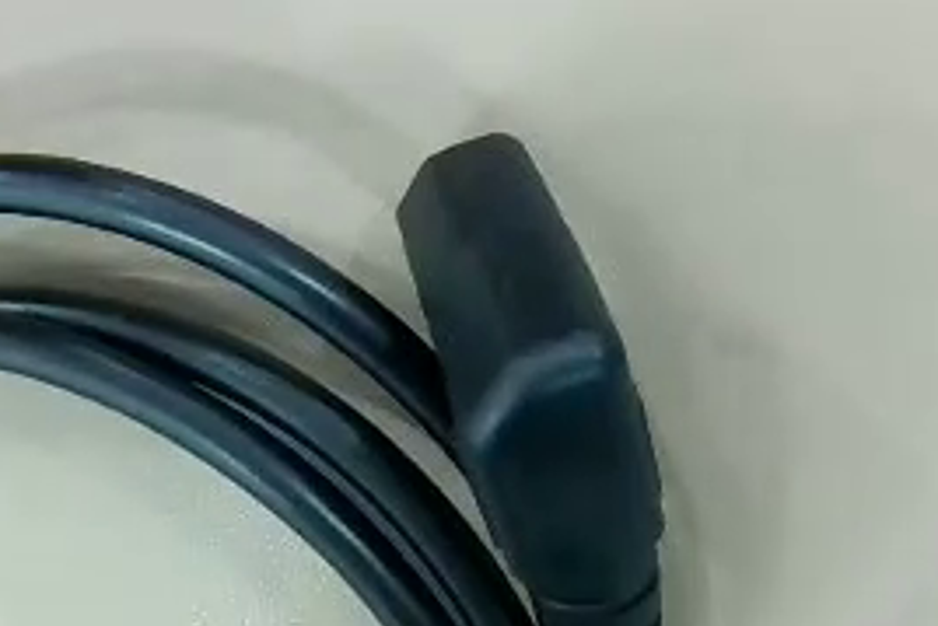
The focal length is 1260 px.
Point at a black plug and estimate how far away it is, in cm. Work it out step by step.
Position in the image: (533, 375)
Endpoints: (460, 461), (641, 404)
Apparent size = √((641 - 460)² + (461 - 404)²) = 190 px
True size ≈ 1.6 cm
Depth = focal length × true size / apparent size = 1260 × 1.6 / 190 = 10.6 cm
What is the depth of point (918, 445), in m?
0.142
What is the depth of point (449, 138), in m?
0.136
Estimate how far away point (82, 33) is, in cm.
13.6
